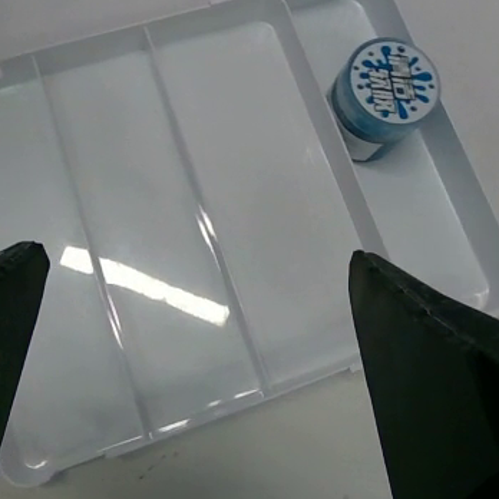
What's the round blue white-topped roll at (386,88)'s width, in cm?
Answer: 7 cm.
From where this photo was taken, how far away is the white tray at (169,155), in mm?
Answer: 406 mm.
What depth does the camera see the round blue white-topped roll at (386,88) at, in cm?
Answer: 36 cm.
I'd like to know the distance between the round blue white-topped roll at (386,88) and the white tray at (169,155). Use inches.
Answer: 6 in.
